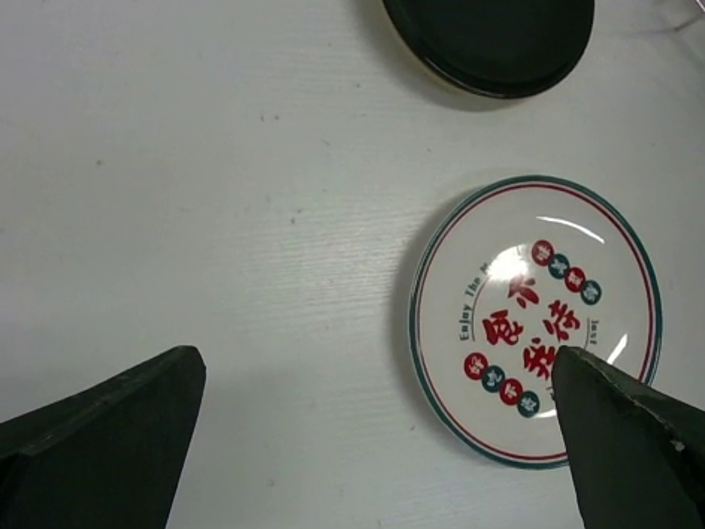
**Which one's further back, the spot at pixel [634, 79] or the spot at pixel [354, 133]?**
spot at pixel [634, 79]

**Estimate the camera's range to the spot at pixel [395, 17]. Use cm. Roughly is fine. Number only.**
34

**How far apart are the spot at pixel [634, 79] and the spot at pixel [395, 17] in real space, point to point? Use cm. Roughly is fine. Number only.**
18

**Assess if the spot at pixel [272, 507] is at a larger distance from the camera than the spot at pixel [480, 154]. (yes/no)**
no

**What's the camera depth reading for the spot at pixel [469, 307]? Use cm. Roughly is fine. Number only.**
34

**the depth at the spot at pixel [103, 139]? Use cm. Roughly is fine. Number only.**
30

